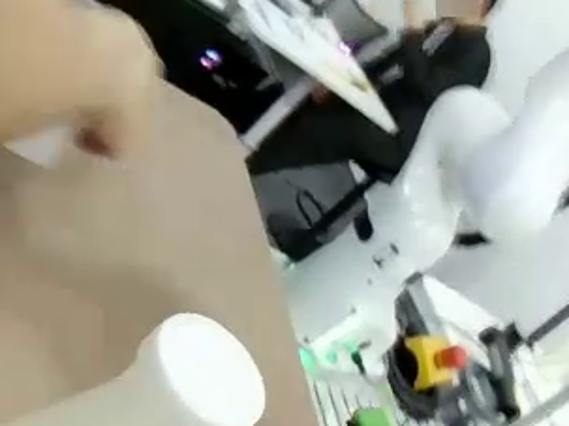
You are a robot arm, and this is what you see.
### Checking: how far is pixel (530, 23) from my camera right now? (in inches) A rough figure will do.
~136 inches

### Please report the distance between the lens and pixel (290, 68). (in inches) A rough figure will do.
~84 inches

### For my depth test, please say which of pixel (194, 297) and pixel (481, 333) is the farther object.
pixel (481, 333)

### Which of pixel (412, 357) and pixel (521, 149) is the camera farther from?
pixel (412, 357)

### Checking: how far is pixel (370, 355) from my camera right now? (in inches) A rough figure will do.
~38 inches

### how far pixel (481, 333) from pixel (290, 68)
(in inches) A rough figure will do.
~46 inches

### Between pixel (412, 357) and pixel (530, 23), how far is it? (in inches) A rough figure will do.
~115 inches

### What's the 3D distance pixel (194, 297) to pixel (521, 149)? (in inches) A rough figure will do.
~16 inches

